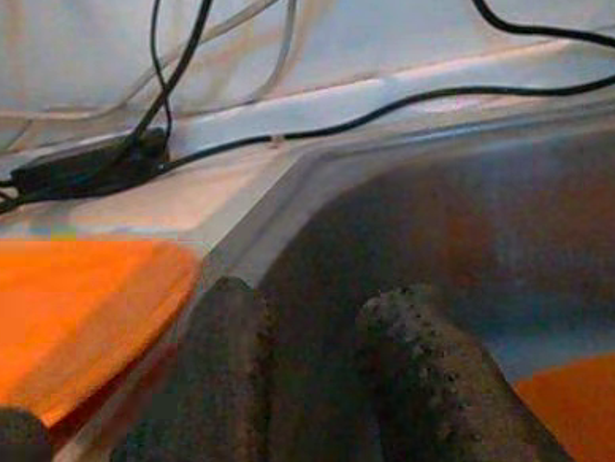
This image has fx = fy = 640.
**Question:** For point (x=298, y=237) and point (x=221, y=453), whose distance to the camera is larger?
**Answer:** Point (x=298, y=237) lies farther out.

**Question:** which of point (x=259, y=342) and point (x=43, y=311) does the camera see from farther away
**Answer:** Point (x=43, y=311) is the more distant one.

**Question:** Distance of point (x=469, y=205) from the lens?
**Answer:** Maybe 419 mm.

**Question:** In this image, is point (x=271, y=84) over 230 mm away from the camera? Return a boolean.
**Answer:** true

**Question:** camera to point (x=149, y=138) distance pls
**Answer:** It's about 543 mm away.

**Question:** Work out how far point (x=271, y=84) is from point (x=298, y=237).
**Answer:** Estimated: 228 mm.

